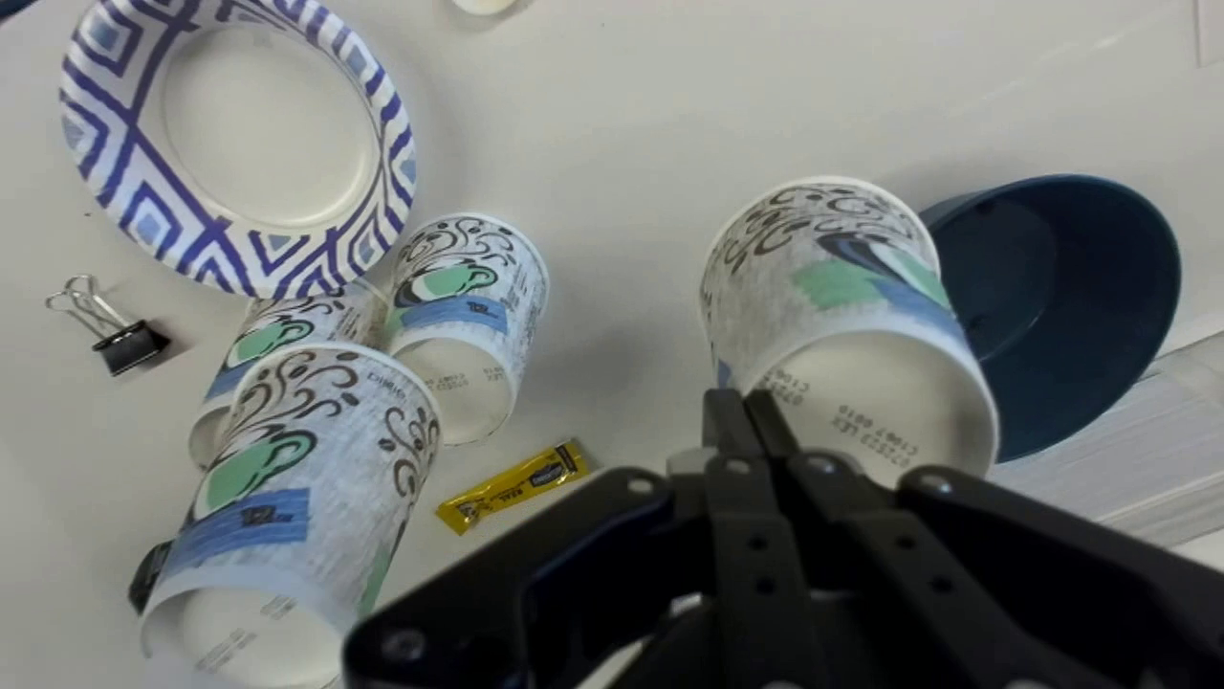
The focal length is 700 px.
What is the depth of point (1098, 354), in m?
0.413
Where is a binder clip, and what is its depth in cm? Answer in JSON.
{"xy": [129, 343], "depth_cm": 39.4}
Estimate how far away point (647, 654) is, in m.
0.088
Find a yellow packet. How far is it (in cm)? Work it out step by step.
Position in the image: (555, 467)
Edge pixels: (443, 520), (582, 454)
Apparent span = √((582 − 443)² + (520 − 454)²) = 154 px
True span ≈ 11.1 cm
Depth = focal length × true span / apparent span = 700 × 11.1 / 154 = 50.5 cm
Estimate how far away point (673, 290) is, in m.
0.418
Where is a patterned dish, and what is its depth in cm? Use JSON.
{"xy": [240, 132], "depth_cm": 34.9}
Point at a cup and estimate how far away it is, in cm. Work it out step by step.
Position in the image: (469, 300)
Edge pixels: (392, 306), (528, 349)
Apparent span = √((528 − 392)² + (349 − 306)²) = 143 px
True span ≈ 6.5 cm
Depth = focal length × true span / apparent span = 700 × 6.5 / 143 = 31.8 cm
